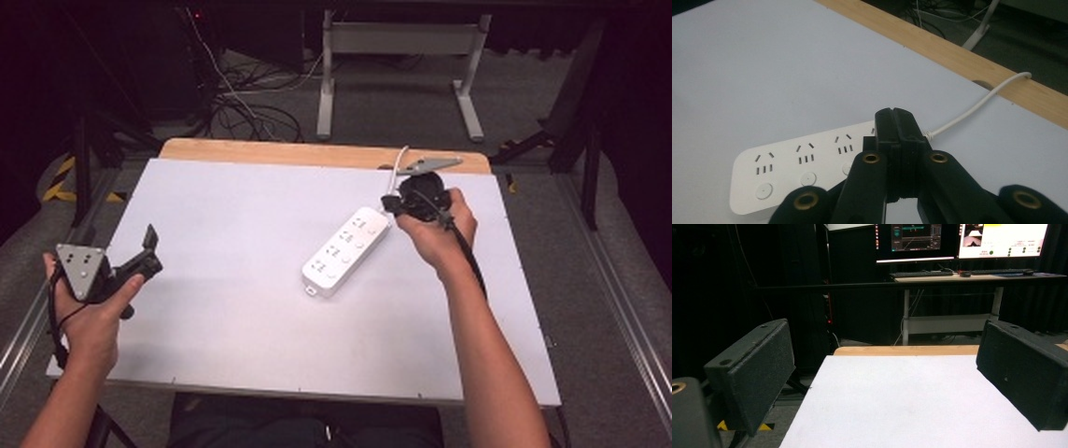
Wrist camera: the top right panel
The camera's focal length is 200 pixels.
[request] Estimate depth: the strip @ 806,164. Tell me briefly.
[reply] Roughly 214 mm from the viewpoint.
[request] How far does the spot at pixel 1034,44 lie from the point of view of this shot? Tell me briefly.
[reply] I'd estimate 1559 mm.
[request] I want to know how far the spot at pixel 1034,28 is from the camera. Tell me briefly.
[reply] 1685 mm.
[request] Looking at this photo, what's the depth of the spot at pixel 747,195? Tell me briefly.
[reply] Roughly 194 mm.
